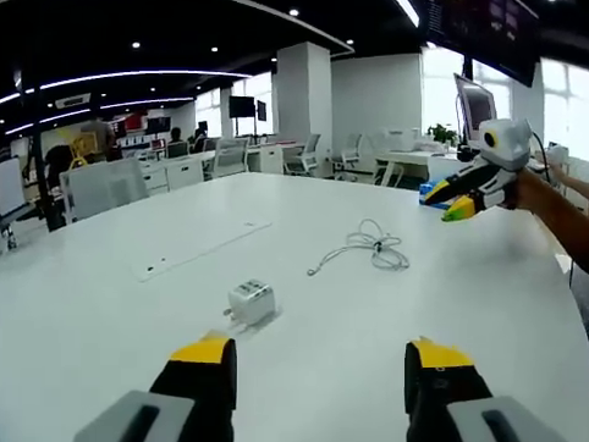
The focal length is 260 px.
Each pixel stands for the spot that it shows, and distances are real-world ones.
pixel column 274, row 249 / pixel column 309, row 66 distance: 4255 mm
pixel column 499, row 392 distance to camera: 131 mm
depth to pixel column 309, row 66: 3770 mm
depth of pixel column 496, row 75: 2923 mm
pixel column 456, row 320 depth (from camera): 232 mm
